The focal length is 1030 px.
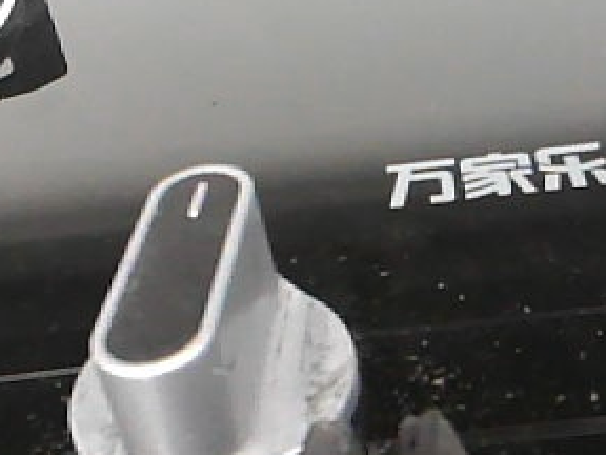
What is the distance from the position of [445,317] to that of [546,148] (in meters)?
0.058

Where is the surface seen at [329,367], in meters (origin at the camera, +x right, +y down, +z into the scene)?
(0.004, 0.020, 0.151)

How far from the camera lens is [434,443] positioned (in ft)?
0.340

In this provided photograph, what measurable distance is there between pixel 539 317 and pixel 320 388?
5.2 cm

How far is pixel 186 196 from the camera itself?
0.500ft

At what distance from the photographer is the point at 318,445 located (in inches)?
4.09

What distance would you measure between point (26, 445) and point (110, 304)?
53 mm

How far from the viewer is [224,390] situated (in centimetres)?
13.2

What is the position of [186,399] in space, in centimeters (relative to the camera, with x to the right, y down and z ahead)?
(-1.4, 2.1, 12.8)

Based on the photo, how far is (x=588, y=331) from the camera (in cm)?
17.7

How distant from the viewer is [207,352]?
12.8 cm

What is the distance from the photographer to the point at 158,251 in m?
0.143

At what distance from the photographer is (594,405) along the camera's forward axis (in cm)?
16.3

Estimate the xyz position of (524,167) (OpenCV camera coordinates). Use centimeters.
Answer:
(4.8, -1.3, 21.9)

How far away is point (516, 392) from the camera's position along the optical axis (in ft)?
0.552

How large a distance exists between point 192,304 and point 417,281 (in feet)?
0.232
